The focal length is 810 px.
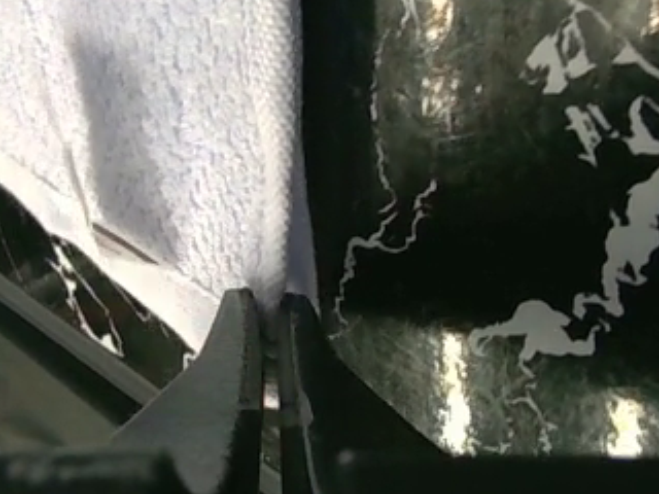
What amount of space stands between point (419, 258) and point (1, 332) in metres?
0.250

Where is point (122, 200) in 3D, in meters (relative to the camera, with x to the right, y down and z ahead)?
(-0.045, -0.010, 0.171)

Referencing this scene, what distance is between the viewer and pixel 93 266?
224 millimetres

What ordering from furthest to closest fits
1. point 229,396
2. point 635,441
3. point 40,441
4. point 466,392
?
point 40,441 > point 466,392 > point 635,441 > point 229,396

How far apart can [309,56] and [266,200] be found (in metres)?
0.026

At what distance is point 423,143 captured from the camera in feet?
0.378

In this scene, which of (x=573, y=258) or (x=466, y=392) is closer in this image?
(x=573, y=258)

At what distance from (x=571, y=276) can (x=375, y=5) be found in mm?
45

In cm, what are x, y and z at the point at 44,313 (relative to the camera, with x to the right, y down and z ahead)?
(-10.6, 2.5, 29.3)

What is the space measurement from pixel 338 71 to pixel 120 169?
6.5cm

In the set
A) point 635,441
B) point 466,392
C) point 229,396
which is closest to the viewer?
point 229,396

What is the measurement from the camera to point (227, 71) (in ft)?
0.417

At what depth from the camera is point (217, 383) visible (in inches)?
3.92

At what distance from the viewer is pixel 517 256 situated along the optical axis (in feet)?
0.374

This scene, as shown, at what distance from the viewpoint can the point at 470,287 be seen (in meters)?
0.123

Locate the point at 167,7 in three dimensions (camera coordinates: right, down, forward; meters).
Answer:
(-0.027, -0.039, 0.129)

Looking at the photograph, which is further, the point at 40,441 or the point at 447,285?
the point at 40,441

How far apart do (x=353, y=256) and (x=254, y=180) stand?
21 millimetres

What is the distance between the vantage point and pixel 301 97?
0.420 ft

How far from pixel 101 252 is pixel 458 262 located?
100 mm

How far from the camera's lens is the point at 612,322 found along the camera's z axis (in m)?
0.108

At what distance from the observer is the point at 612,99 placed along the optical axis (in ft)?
0.303

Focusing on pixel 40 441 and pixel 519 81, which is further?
pixel 40 441
